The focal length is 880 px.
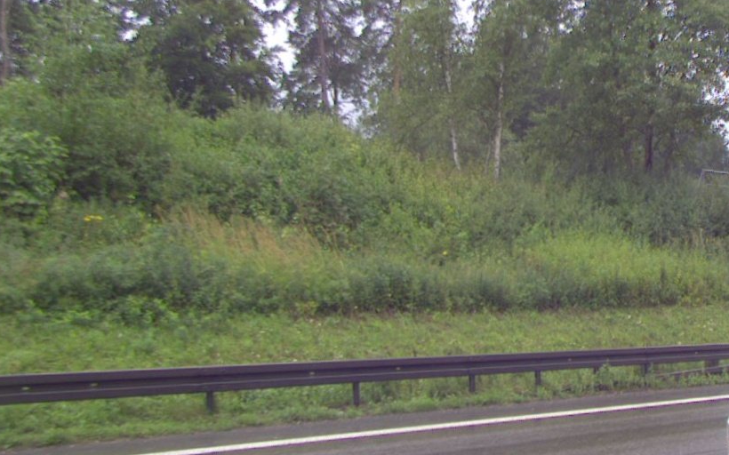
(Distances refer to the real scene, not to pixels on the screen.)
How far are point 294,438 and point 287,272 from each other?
18.9 feet

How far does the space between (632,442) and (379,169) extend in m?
13.4

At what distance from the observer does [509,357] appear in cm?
1346

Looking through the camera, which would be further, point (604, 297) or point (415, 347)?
point (604, 297)

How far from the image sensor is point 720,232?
80.1ft

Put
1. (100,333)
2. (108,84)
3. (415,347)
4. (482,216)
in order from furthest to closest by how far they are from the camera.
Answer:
(482,216) > (108,84) > (415,347) > (100,333)

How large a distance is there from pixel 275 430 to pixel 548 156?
19.1 metres

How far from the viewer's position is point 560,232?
69.1ft

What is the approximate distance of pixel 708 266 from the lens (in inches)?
817

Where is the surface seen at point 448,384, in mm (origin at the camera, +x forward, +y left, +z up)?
(13089, -1256, -2256)

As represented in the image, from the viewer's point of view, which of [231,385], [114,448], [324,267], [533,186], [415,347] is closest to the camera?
[114,448]

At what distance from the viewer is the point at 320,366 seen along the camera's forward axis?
1182 cm

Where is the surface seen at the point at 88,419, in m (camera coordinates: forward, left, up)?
(10.50, 3.01, -2.09)

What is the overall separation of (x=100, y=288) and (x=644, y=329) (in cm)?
1025

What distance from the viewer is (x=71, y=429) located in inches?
399

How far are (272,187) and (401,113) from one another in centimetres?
743

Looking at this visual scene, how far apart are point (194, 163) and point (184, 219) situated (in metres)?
2.98

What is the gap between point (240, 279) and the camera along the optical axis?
15184mm

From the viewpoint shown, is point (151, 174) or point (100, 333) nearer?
point (100, 333)

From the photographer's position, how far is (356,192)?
63.2 ft

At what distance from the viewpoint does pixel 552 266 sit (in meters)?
18.8

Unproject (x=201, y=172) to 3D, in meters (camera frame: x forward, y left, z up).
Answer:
(18.23, 3.06, 1.00)
